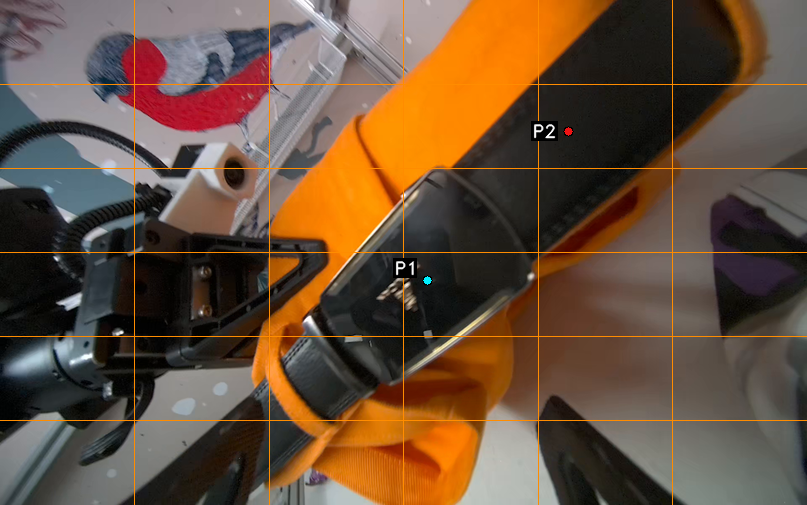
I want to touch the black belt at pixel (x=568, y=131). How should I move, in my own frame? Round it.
In the end effector's own frame, reaching the black belt at pixel (x=568, y=131) takes a move of 2 inches to the right, 3 inches up and 1 inch forward.
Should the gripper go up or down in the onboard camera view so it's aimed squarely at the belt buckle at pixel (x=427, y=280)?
To face the belt buckle at pixel (x=427, y=280) head-on, the arm should shift in its camera frame up.
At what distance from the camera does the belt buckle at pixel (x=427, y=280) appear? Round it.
The belt buckle at pixel (x=427, y=280) sits 4 inches from the camera.
